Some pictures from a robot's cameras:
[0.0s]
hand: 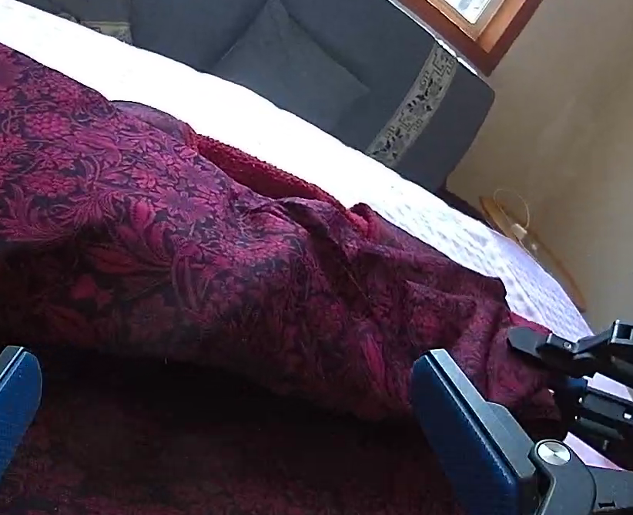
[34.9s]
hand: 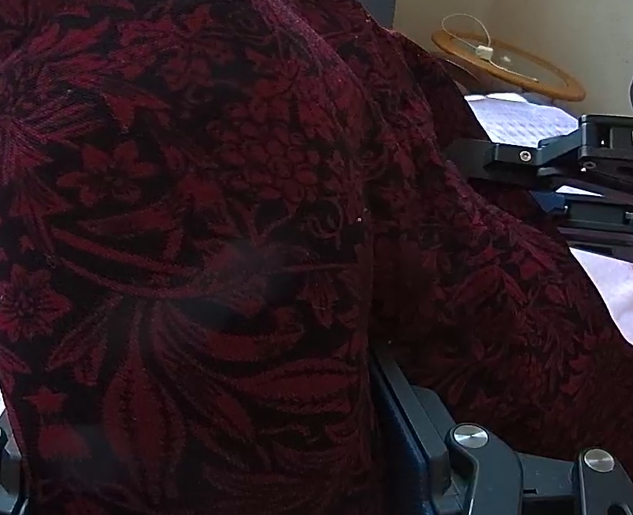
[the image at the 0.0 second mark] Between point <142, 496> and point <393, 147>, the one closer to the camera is point <142, 496>.
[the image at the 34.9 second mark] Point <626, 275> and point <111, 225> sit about 47 cm from each other.
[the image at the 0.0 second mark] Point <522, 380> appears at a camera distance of 25 cm.
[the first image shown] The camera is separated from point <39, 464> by 10 cm.
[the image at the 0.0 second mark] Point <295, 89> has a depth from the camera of 111 cm.
